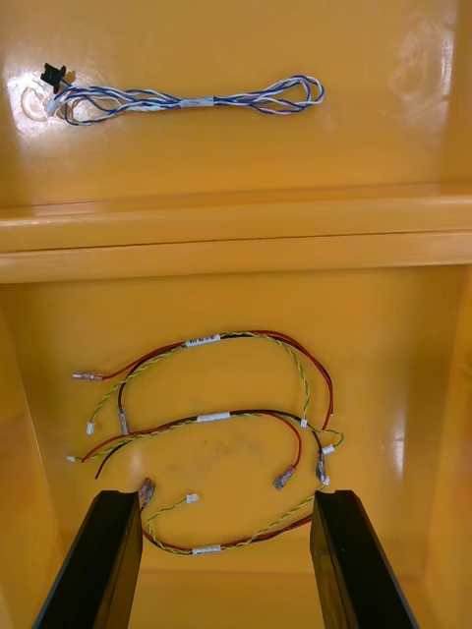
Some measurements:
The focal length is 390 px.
(1) From where the camera stands, is the point at (83, 413) or the point at (285, 216) closer?
Solution: the point at (285, 216)
(2) Can you tell how far the point at (231, 504) is from the camera?
Solution: about 301 mm
(3) Checking: how far is the point at (25, 469) from my camera right now?
Solution: about 286 mm
(4) Quick sanity check: the point at (336, 313) more than 600 mm out from the camera?
Solution: no
